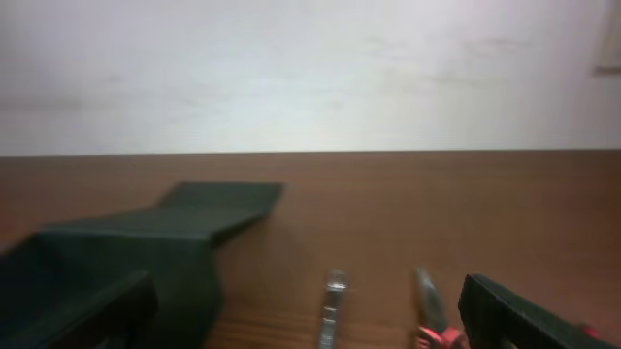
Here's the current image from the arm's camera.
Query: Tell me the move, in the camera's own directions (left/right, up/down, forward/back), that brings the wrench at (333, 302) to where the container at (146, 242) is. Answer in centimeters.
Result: Left 18.1 cm, then up 6.0 cm, then back 0.6 cm.
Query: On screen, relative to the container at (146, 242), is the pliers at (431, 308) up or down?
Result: Down.
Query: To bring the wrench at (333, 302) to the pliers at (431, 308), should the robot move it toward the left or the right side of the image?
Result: Right.
